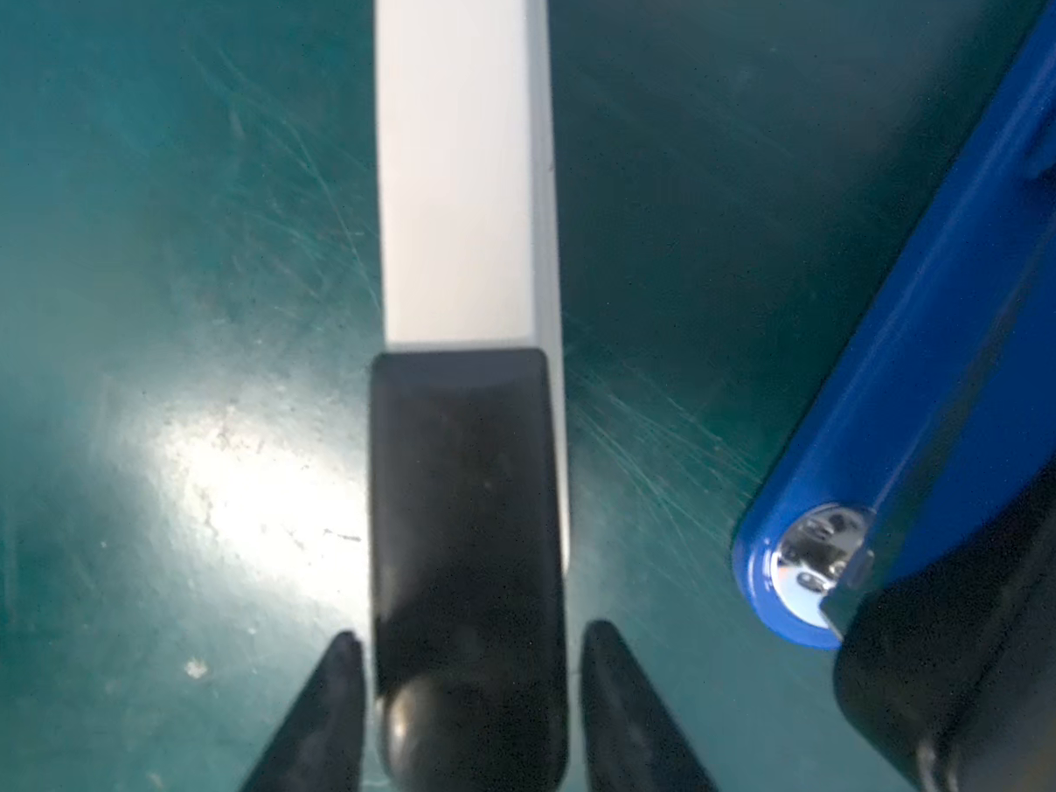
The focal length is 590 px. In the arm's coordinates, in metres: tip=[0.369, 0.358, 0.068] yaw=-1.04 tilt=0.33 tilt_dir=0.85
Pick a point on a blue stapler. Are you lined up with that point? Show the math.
Blue stapler: pixel (1035, 296)
Spot straight below the gripper: (456, 658)
Offset right in the picture ≈ 0.098 m
Offset up in the picture ≈ 0.052 m
Picture right, in the arm's axes = (cos(yaw), sin(yaw)) = (cos(-1.04), sin(-1.04)) = (0.506, -0.862)
Picture up, in the arm's axes = (-sin(yaw), cos(yaw)) = (0.862, 0.506)
Move = offset right × picture right + offset up × picture up = 0.098 × (0.506, -0.862) + 0.052 × (0.862, 0.506) = (0.094, -0.058) m
New position = tip + move = (0.369, 0.358) + (0.094, -0.058) = (0.463, 0.300) m
Distance to move = √(0.094² + (-0.058)²) = 0.110 m
Lined up (within 0.02 m)? 0.110 ≥ 0.02, so no
